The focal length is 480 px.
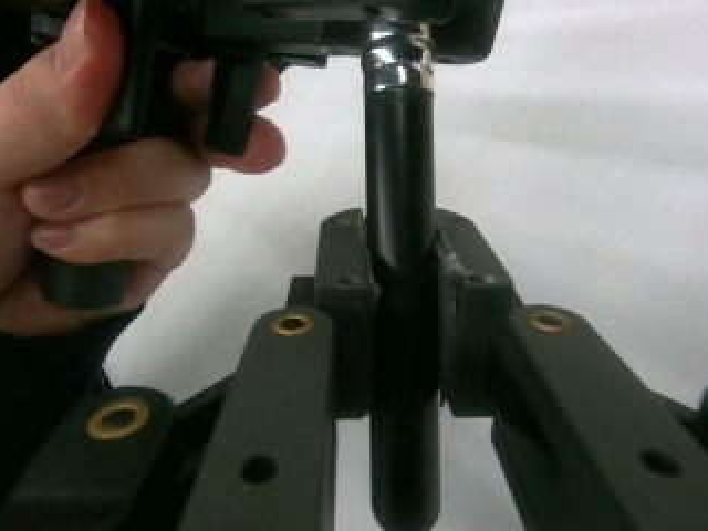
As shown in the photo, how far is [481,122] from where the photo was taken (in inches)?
9.60

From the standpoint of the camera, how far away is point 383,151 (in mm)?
88

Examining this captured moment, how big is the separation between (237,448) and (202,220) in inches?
13.28

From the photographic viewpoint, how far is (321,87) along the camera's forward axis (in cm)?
37.5

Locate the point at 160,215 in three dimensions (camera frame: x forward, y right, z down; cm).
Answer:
(14.9, -6.0, -1.5)

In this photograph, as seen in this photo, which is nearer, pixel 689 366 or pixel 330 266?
pixel 330 266

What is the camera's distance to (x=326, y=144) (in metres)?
0.322

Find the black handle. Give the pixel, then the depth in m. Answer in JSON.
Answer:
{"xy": [403, 200], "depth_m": 0.087}

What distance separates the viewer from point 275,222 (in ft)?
1.000

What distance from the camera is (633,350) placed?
0.472 feet

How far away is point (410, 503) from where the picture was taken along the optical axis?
0.088m

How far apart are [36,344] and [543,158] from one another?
21.0 centimetres

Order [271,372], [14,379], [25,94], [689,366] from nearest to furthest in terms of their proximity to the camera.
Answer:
[271,372], [25,94], [689,366], [14,379]

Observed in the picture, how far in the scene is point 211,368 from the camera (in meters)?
0.260

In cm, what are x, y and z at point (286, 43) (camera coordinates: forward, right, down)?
(12.9, -1.8, -6.0)

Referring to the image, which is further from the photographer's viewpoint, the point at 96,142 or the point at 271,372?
the point at 96,142

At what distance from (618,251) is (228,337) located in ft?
0.643

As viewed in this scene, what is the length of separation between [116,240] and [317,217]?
0.149 m
